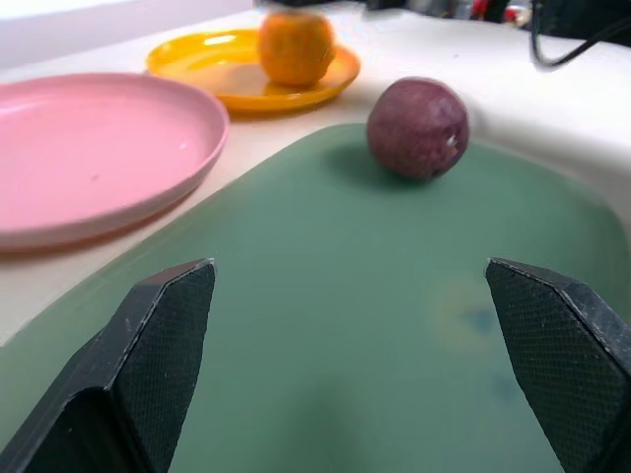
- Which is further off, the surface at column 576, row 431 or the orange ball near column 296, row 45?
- the orange ball near column 296, row 45
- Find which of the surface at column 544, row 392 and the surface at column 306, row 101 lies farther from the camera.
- the surface at column 306, row 101
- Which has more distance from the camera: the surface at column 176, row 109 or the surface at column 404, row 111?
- the surface at column 176, row 109
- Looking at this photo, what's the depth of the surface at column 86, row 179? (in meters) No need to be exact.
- 0.24 meters
